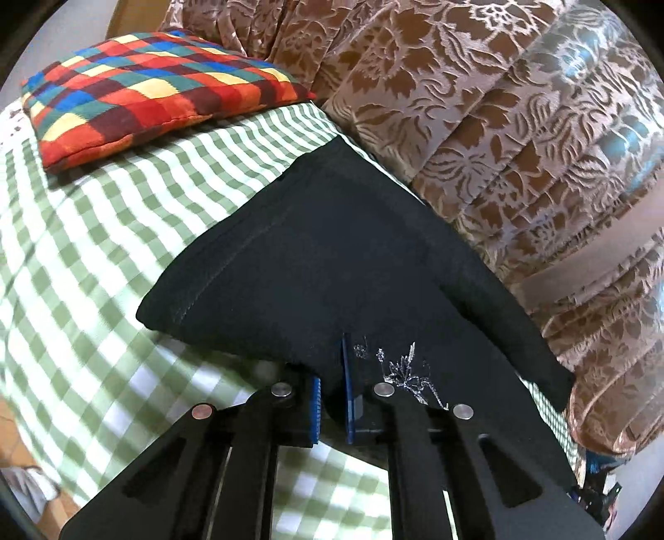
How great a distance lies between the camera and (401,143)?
1.277 ft

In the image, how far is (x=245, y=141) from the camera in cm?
26.9

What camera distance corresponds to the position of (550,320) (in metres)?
0.466

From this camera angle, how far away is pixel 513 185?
1.094ft

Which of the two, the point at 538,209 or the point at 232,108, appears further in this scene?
the point at 538,209

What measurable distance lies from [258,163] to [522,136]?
39.3 centimetres

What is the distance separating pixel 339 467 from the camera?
13.3 cm

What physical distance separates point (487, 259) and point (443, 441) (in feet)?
1.713

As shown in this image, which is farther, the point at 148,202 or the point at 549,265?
the point at 549,265

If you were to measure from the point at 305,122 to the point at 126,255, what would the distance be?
0.351 m

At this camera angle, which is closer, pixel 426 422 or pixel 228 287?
pixel 426 422

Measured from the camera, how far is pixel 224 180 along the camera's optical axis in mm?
224

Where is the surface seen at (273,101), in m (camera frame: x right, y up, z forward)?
(-0.084, 0.254, 0.300)

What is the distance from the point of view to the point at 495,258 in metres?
0.466

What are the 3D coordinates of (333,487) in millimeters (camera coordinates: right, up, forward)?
(1, -133, 123)

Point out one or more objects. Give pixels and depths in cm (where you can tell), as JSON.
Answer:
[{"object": "multicoloured checked cushion", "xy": [145, 96]}, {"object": "brown floral curtain", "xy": [519, 125], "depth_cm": 26.4}, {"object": "black knit pants", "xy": [332, 258]}, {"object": "green-and-white checked cloth", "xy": [104, 216]}]

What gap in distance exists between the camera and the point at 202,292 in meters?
0.107

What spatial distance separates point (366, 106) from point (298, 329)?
0.409 meters
